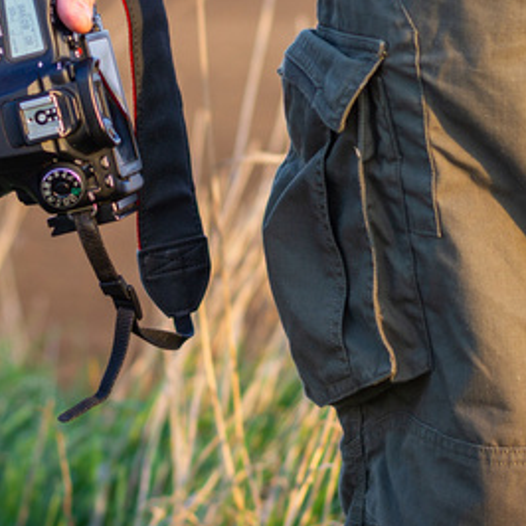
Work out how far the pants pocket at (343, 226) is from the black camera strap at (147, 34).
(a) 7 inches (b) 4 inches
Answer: a
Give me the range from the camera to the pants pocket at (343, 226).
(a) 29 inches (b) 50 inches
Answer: a
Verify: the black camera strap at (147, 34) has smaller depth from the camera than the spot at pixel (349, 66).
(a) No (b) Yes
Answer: a
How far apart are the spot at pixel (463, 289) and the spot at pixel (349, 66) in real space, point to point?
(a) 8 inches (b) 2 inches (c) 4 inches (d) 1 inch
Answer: c
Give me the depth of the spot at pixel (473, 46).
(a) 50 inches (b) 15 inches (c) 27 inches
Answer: c
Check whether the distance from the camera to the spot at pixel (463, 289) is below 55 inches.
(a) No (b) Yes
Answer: b
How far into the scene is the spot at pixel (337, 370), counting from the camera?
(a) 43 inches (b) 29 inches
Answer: b
